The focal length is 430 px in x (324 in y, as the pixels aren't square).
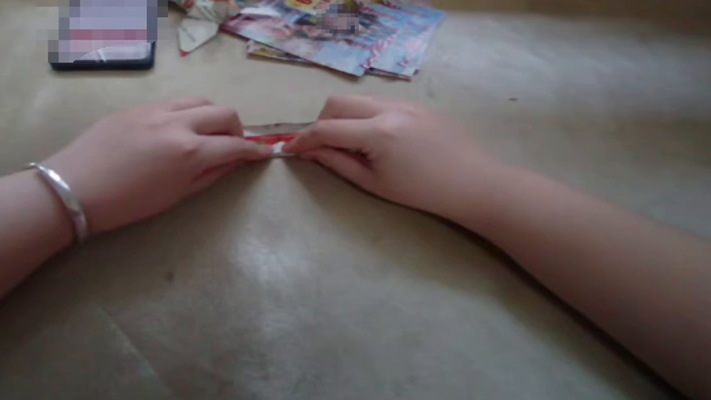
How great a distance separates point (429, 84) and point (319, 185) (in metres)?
0.16

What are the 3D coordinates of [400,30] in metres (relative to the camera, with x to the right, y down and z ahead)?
(0.046, -0.207, 0.379)

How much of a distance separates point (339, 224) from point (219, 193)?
3.04 inches

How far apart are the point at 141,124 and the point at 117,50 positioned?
0.14 metres

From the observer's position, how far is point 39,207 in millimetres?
174

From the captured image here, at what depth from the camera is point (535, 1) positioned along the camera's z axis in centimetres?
45.2

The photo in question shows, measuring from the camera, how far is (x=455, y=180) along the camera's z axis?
242 millimetres

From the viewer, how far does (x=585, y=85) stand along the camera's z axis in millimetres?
391

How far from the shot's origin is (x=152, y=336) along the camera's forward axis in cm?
21.5

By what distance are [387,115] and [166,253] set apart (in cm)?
15.9

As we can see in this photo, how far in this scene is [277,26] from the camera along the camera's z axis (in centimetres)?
34.5

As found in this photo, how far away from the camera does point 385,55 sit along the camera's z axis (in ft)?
1.17

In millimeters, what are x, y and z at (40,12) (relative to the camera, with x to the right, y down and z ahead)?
(-263, -204, 280)

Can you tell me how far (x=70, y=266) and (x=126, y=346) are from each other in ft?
0.20

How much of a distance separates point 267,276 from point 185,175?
0.281 feet

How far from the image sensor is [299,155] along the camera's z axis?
0.29m

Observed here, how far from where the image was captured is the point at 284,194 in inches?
10.75

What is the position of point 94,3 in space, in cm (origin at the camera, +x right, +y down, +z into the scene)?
(-23.6, -23.5, 31.4)
